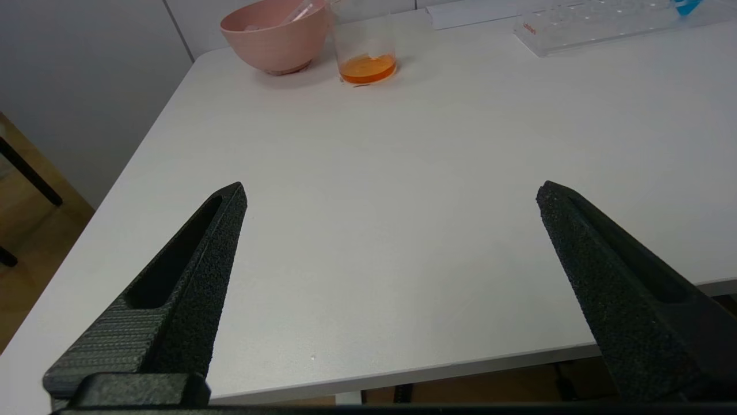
depth of the spot at pixel (530,202)
[a] 0.280 meters
[b] 0.423 meters
[c] 0.185 meters
Answer: [a]
what depth is the spot at pixel (578,183) at
[a] 1.304 meters
[b] 0.610 meters
[c] 0.285 meters
[d] 0.133 meters
Answer: [c]
The spot at pixel (610,189) — depth?
[a] 0.275 meters
[b] 0.476 meters
Answer: [a]
